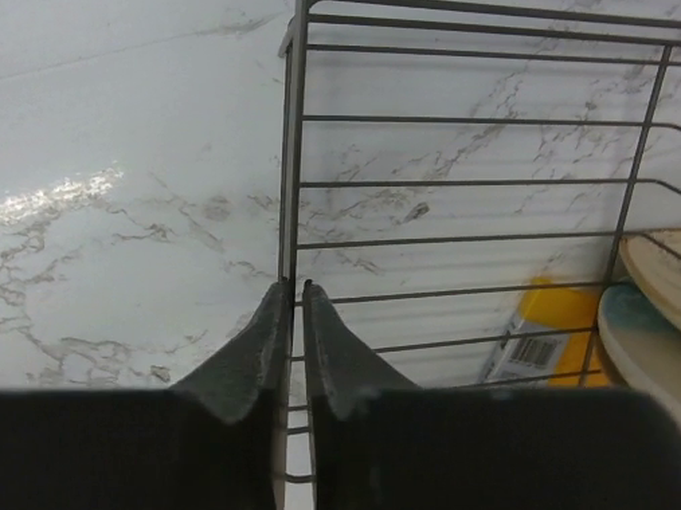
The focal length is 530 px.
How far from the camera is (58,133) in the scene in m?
0.221

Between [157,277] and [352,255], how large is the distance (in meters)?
0.101

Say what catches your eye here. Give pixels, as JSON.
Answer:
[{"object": "dish rack", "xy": [289, 148]}]

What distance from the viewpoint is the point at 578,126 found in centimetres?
29.5

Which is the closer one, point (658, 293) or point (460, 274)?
point (658, 293)

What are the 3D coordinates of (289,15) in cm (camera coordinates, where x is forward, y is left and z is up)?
(23.1, 2.3, 10.9)

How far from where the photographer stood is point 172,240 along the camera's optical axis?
0.253 metres

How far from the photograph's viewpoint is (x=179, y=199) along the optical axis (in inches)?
9.71

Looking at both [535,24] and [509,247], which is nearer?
[535,24]

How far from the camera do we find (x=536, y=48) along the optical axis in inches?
10.70

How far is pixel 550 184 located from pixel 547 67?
0.065 metres

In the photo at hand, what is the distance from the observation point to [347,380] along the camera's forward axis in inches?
3.37

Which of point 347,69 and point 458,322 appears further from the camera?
point 458,322

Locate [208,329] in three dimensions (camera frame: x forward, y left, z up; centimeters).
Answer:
(27.5, 7.0, -3.9)

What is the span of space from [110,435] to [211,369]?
5.8cm

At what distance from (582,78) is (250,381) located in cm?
27.3

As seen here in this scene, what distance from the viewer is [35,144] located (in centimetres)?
22.0

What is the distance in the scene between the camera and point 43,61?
20.9cm
